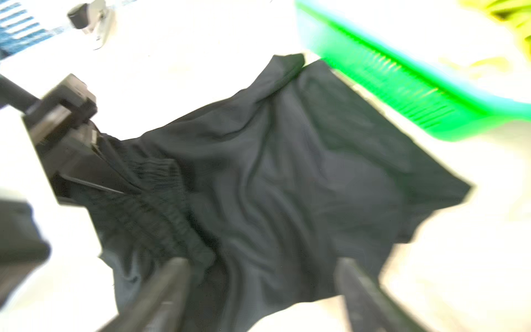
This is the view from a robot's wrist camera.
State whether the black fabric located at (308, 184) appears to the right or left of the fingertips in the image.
right

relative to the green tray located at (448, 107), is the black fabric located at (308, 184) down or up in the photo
down

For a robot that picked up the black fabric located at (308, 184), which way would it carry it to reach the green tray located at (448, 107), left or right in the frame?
right

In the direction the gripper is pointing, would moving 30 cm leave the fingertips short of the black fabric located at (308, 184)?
no

